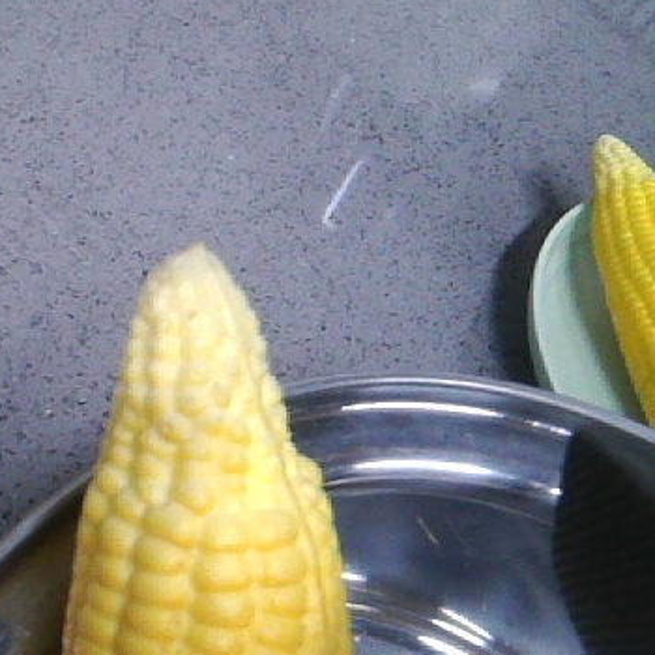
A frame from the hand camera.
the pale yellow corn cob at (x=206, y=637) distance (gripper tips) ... 1.8 cm
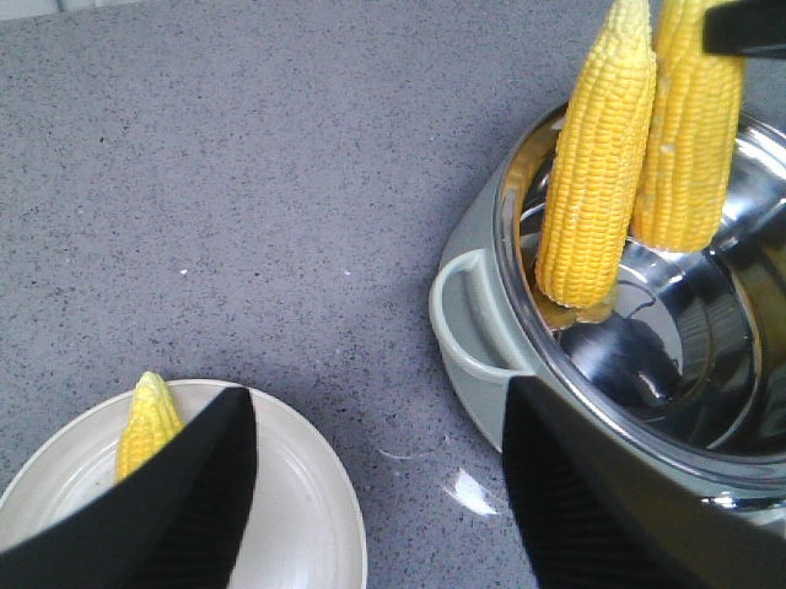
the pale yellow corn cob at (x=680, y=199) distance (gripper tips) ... 28.6 cm
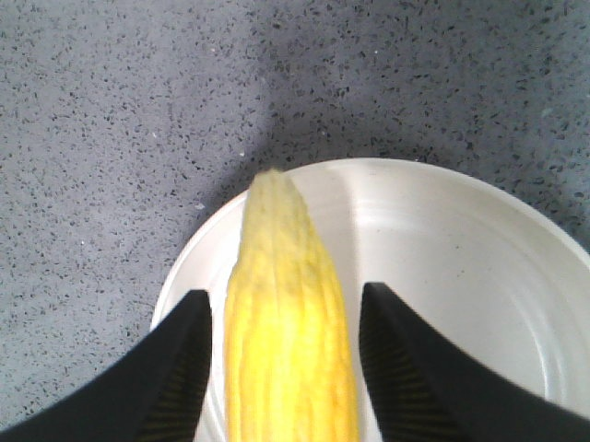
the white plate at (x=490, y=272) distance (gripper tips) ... 9.1 cm
